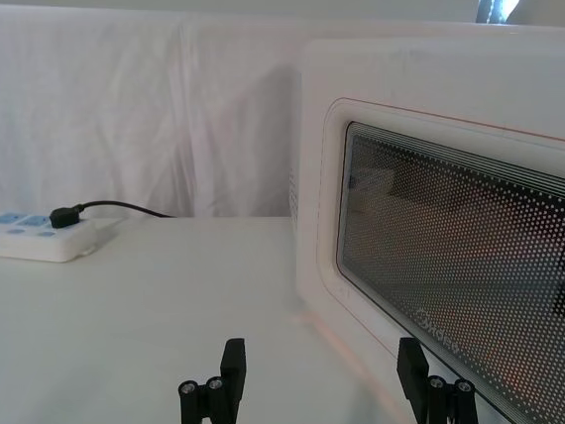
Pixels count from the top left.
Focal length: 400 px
Relative to the camera, the point at x=450, y=352 sits at a depth of 21.9 cm.
Between the point at x=479, y=281 and the point at x=352, y=276, the one lying at greater depth is the point at x=352, y=276.
The photo places the point at x=136, y=388 at a depth of 30.2 cm.
The range from the camera to the point at x=463, y=220 is 20.3 cm.
Of the point at x=216, y=172 and the point at x=445, y=278, the one in front from the camera's view is the point at x=445, y=278.
